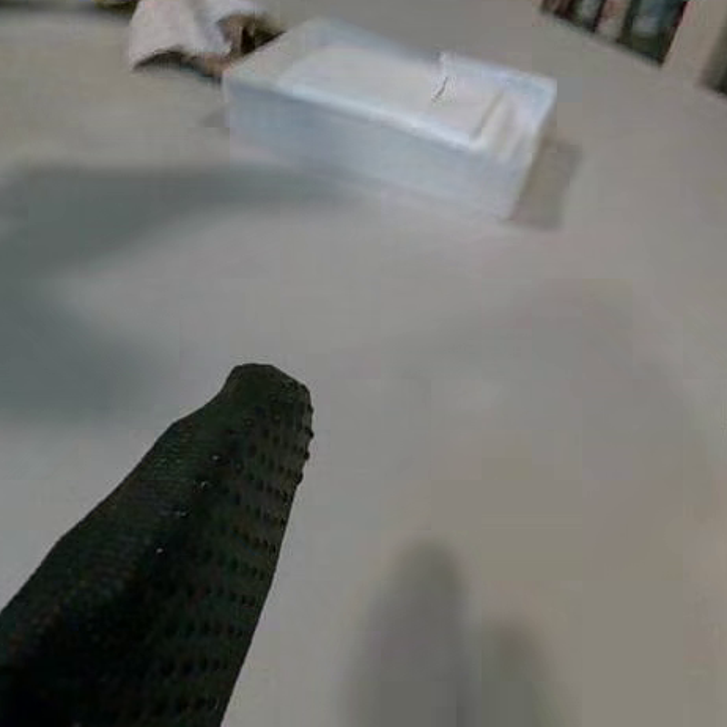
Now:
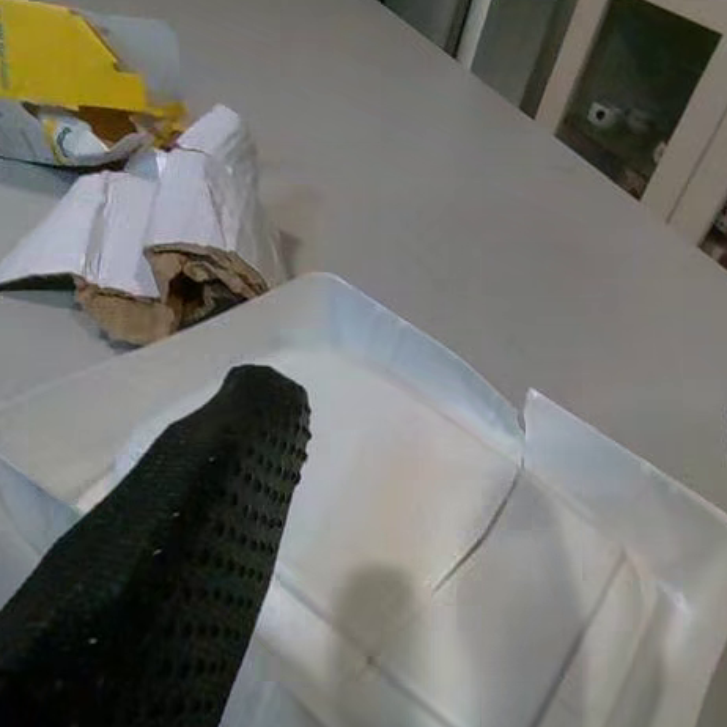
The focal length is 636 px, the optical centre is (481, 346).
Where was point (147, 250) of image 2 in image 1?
[218, 21]
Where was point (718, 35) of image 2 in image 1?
out of view
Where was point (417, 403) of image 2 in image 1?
[393, 60]
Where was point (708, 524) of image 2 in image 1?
[543, 84]
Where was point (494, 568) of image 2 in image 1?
[454, 100]
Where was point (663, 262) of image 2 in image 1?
[502, 13]
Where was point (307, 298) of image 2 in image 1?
[315, 28]
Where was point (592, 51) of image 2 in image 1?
out of view
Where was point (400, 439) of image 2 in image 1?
[393, 70]
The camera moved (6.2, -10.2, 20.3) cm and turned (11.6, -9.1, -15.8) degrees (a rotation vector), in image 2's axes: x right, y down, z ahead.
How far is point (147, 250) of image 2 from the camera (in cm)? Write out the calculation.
Same point in image 1: (218, 21)
Lens distortion: small
Without the rotation = (218, 21) rotated by (-11.6, 9.1, 15.8) degrees = (414, 140)
Shift in x = 414 - 147 = 267 px
Pixels from centre = 414 - 481 = -67 px
Depth = (focal length * move right - pixels from centre * move ahead) / shift = (636 * 6.2 - (-67) * 20.3) / 267 = (3943.2 - (-1360.1)) / 267 = 5303.3 / 267 = 19.9 cm
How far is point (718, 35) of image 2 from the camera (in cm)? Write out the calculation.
Same point in image 1: out of view, so can't triangulate
Depth ≈ 89.6 cm
